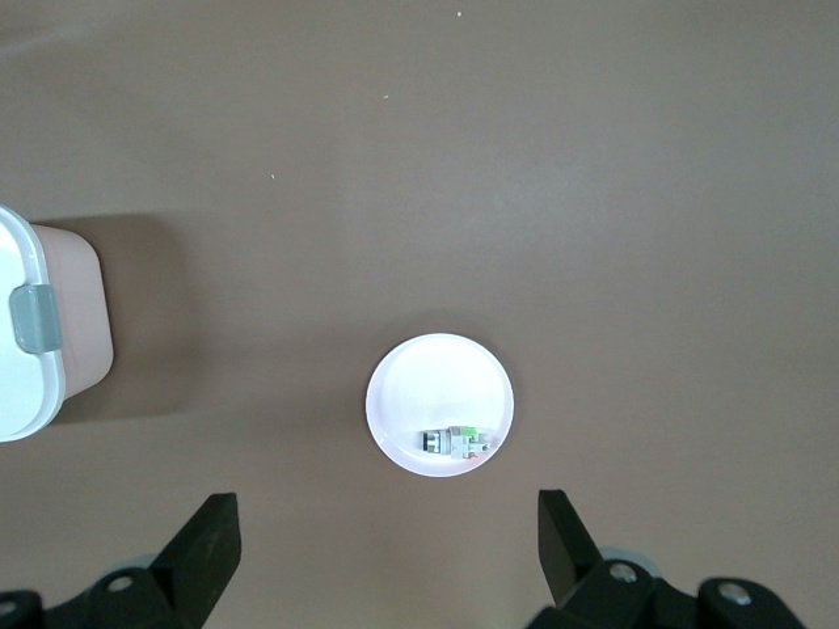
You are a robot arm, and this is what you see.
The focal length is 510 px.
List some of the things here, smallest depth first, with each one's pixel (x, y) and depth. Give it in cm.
1. white plastic container: [55, 340]; 49.2 cm
2. small metal connector: [455, 442]; 62.9 cm
3. white round plate: [439, 380]; 64.3 cm

